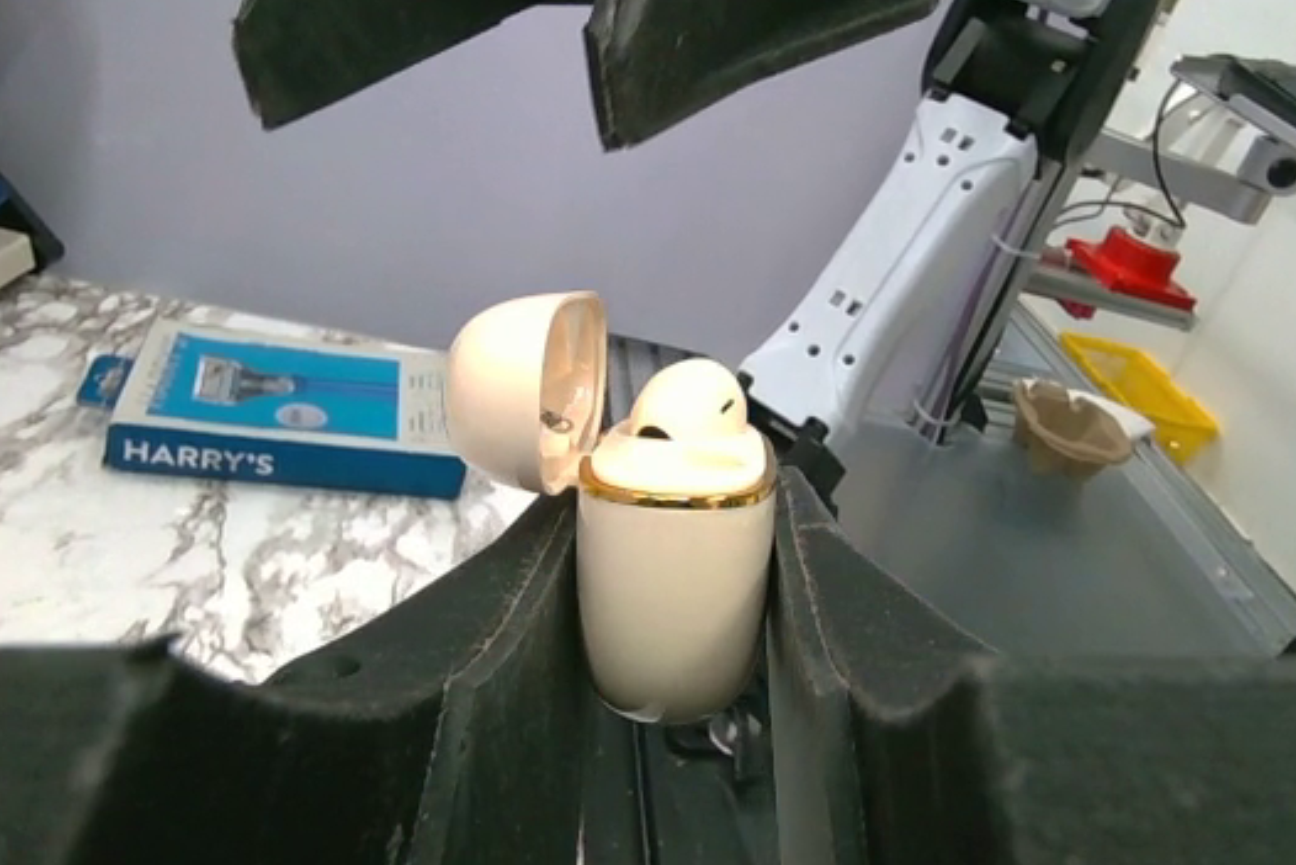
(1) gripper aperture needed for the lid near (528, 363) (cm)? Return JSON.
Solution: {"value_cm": 2.0}
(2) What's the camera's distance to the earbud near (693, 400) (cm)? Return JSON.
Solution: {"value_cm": 12.4}
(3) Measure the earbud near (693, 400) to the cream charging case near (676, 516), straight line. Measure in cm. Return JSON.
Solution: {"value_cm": 1.9}
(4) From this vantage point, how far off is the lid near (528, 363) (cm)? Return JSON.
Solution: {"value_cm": 11.5}
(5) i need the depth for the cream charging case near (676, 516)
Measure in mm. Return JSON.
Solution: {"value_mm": 110}
